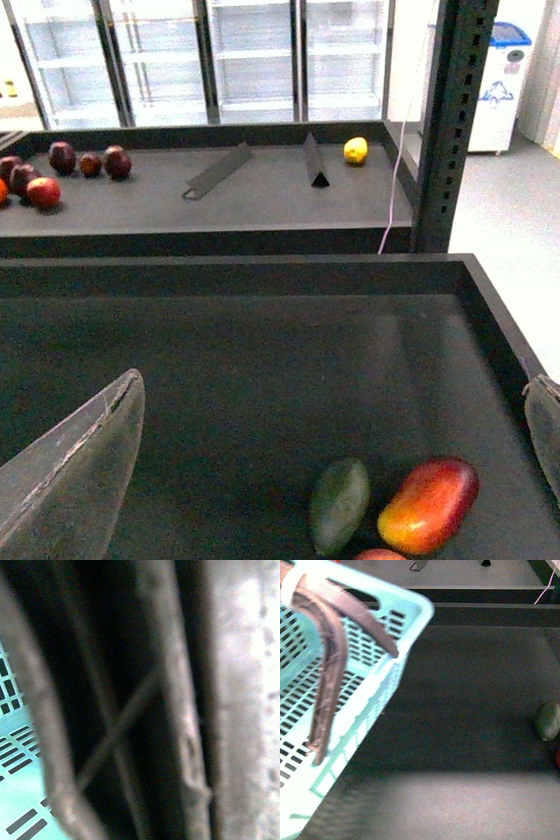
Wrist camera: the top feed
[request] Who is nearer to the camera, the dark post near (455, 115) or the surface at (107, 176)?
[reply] dark post near (455, 115)
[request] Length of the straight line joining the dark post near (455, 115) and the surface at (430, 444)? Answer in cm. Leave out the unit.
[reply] 46.1
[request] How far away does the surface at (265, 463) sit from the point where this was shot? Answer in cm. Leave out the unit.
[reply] 53.8
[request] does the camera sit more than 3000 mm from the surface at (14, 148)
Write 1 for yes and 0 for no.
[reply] 0
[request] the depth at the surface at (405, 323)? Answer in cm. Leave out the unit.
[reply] 75.3
